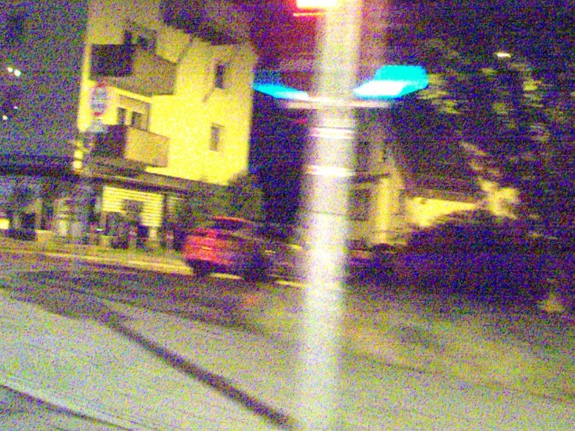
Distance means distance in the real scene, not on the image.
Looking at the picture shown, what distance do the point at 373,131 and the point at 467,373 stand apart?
33.9m

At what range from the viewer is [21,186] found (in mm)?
27164

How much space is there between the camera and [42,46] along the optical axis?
26017 millimetres

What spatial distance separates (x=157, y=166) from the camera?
90.0 feet

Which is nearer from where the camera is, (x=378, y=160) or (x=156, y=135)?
(x=156, y=135)

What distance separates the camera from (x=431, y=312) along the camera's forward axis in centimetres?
1094

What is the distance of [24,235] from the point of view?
26.1m

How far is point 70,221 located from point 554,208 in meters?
16.2

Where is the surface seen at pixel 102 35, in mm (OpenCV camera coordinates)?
(-6525, -6125, 25605)

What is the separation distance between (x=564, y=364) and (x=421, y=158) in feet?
96.7

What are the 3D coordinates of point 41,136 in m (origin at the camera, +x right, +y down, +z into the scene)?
(-8.78, -2.70, 25.81)

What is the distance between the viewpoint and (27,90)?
2629 cm

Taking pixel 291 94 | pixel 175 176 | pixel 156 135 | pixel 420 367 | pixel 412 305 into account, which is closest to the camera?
pixel 291 94

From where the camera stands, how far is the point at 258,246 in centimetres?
1776

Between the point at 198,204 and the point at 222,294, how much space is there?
14901mm

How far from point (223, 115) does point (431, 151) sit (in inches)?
463

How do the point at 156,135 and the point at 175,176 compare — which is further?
the point at 175,176

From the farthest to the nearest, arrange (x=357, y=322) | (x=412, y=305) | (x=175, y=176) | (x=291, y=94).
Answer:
(x=175, y=176) → (x=412, y=305) → (x=357, y=322) → (x=291, y=94)

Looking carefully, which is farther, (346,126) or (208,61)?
(208,61)

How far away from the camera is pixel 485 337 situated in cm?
980

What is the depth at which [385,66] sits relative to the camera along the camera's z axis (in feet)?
16.6

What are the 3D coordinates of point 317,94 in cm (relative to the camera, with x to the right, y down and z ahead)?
(20, -80, 505)

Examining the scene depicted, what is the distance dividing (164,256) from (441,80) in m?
10.9
